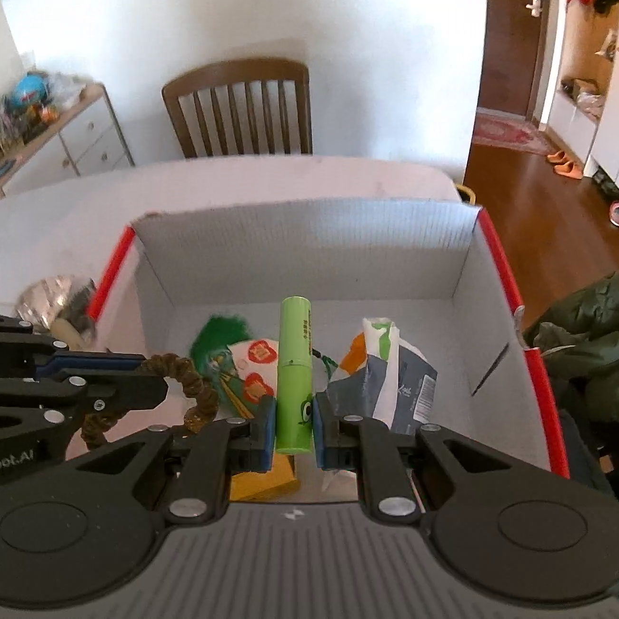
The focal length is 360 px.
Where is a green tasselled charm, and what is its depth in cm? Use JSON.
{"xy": [225, 348], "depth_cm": 26.6}
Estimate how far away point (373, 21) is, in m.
0.752
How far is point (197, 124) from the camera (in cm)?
100.5
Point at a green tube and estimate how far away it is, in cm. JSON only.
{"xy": [294, 367], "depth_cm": 15.6}
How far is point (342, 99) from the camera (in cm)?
99.7
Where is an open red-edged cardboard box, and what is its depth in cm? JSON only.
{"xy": [473, 267], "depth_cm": 25.2}
